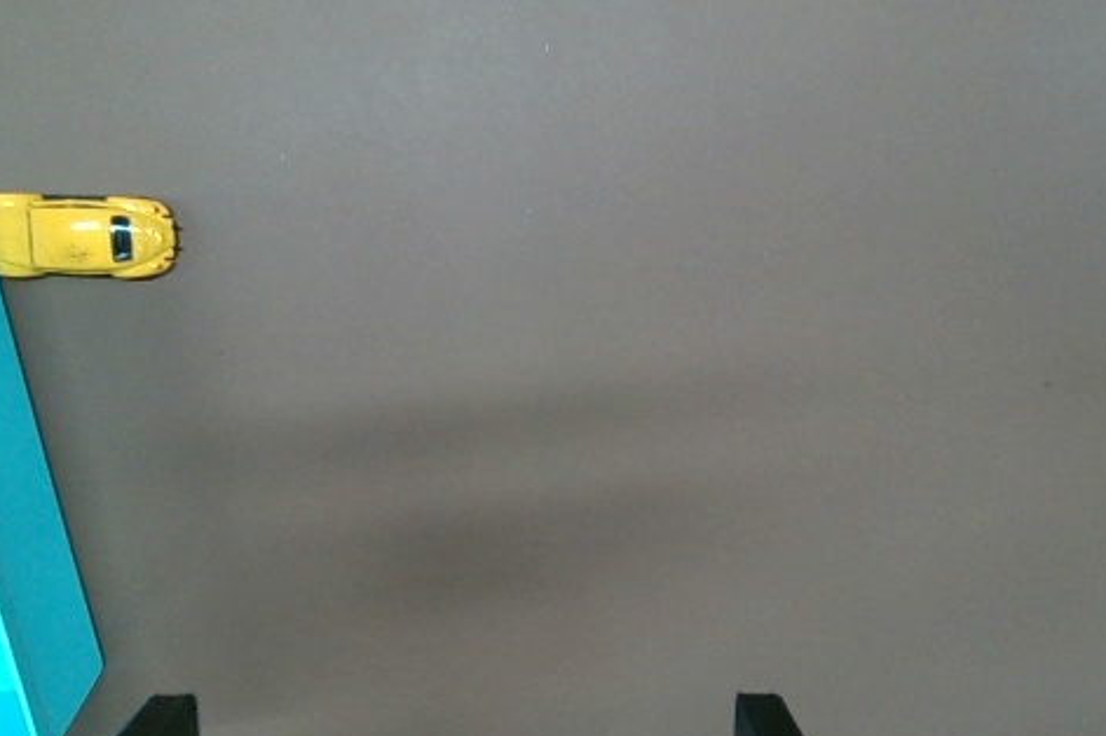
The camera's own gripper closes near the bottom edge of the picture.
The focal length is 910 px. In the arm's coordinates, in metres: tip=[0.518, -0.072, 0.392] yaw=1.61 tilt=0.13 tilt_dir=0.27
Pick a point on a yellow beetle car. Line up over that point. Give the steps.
Yellow beetle car: pixel (123, 237)
Where the gripper would land: (491, 330)
Error right in the picture ~ -0.207 m
Error up in the picture ~ 0.063 m
Picture right, in the arm's axes = (cos(yaw), sin(yaw)) = (cos(1.61), sin(1.61)) = (-0.039, 0.999)
Picture up, in the arm's axes = (-sin(yaw), cos(yaw)) = (-0.999, -0.039)
Move = error right * picture right + error up * picture up = -0.207 * (-0.039, 0.999) + 0.063 * (-0.999, -0.039) = (-0.055, -0.209) m
Goal = tip + move = (0.518, -0.072) + (-0.055, -0.209) = (0.463, -0.281) m
Distance to move = sqrt((-0.055)**2 + (-0.209)**2) = 0.216 m
Lined up to begin with (within 0.02 m)? 0.216 >= 0.02, so no
